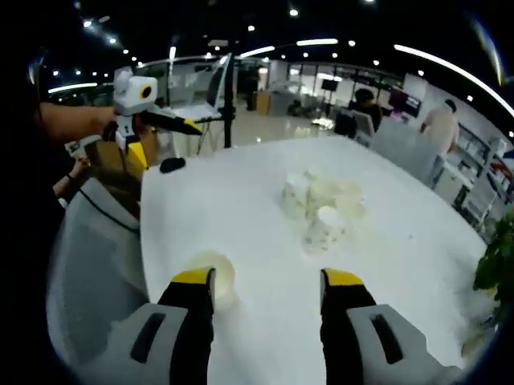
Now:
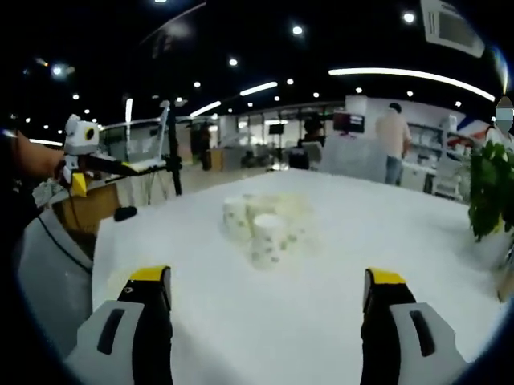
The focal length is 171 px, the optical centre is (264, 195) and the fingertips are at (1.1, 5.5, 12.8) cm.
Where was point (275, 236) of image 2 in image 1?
[333, 231]
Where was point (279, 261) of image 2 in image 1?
[328, 249]
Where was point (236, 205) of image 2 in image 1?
[298, 187]
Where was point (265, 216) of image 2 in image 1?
[327, 210]
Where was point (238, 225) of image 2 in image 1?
[295, 204]
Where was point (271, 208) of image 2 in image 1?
[332, 199]
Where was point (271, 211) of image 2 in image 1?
[331, 202]
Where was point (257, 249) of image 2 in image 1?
[312, 235]
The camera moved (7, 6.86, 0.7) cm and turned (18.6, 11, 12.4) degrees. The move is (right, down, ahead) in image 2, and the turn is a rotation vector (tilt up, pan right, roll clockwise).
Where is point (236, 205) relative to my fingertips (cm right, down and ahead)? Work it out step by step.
In image 1: (298, 187)
Lens distortion: small
With the camera's turn undone = (298, 187) rotated by (-18.6, -11, -12.4) degrees = (269, 239)
Parallax in y = 239 - 205 = 34 px
Pixels from centre = 239 - 195 = 44 px
Depth = (focal length × move down - pixels from centre × move ahead) / parallax = (171 × 6.86 - 44 × 0.7) / 34 = (1173.06 - 30.8) / 34 = 1142.26 / 34 = 33.6 cm
Right of the camera ≈ -5.6 cm
Down from the camera ≈ 2.1 cm
From the fingertips = (right, down, depth) - fingertips = (-5.6, 2.1, 33.6) - (1.1, 5.5, 12.8) = (-6.7, -3.4, 20.8) cm
Is that point where the fingertips would close? no
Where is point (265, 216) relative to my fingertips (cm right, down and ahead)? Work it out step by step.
In image 1: (327, 210)
Lens distortion: small
With the camera's turn undone = (327, 210) rotated by (-18.6, -11, -12.4) degrees = (303, 256)
Parallax in y = 256 - 216 = 40 px
Pixels from centre = 256 - 195 = 61 px
Depth = (focal length × move down - pixels from centre × move ahead) / parallax = (171 × 6.86 - 61 × 0.7) / 40 = (1173.06 - 42.7) / 40 = 1130.36 / 40 = 28.3 cm
Right of the camera ≈ 0.1 cm
Down from the camera ≈ 3.6 cm
From the fingertips = (right, down, depth) - fingertips = (0.1, 3.6, 28.3) - (1.1, 5.5, 12.8) = (-1.0, -1.9, 15.5) cm
Is that point where the fingertips would close? no
